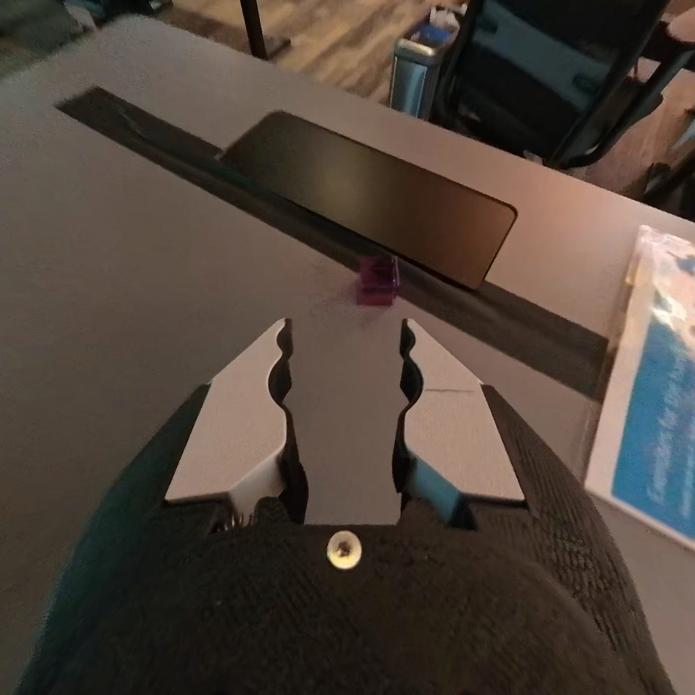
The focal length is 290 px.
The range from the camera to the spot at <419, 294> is 21.0 centimetres.
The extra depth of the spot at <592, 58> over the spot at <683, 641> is 52.3 centimetres.
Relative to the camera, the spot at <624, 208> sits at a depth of 24.4 centimetres.
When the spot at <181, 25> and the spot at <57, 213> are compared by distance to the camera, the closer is the spot at <57, 213>.
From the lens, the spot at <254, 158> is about 26.4 centimetres away.
